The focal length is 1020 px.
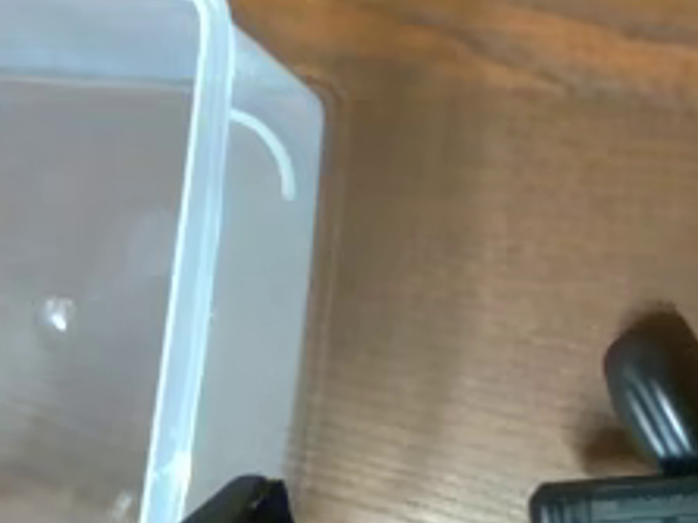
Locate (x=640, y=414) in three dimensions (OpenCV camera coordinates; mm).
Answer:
(80, 42, 273)

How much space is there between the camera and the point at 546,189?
0.996 feet

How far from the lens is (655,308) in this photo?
0.291 meters

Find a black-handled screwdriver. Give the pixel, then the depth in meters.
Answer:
(662, 386), 0.273 meters

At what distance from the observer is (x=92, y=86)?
0.358 m

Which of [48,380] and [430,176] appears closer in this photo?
[430,176]

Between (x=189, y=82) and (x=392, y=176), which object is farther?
(x=189, y=82)

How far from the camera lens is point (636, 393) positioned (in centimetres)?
27.4

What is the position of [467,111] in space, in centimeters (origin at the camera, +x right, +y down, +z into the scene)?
(3.8, -4.7, 31.3)

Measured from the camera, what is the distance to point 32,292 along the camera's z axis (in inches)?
14.16

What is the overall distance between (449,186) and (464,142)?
0.014m

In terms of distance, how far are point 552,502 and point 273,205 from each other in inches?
4.48

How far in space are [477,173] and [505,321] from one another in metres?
0.046

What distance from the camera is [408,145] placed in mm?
319

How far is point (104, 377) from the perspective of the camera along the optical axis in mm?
349

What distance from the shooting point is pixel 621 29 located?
0.980 ft

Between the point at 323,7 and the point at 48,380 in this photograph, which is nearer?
the point at 323,7

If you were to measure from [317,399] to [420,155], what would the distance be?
0.270 feet
